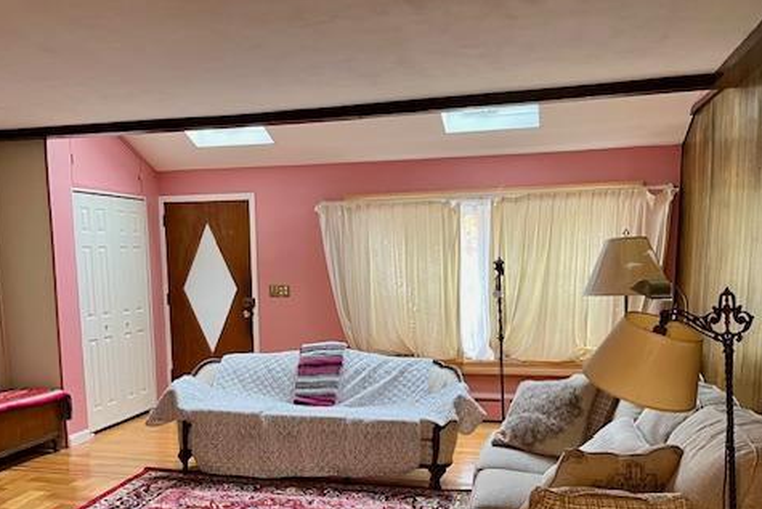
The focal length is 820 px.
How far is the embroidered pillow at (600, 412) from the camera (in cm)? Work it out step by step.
Edges: (604, 392), (585, 440)
Real size: about 26.6 cm
Size in pixels = sqrt((604 - 585)^2 + (440 - 392)^2) = 52 px
Depth = focal length * real size / size in pixels = 820 * 26.6 / 52 = 419.5 cm
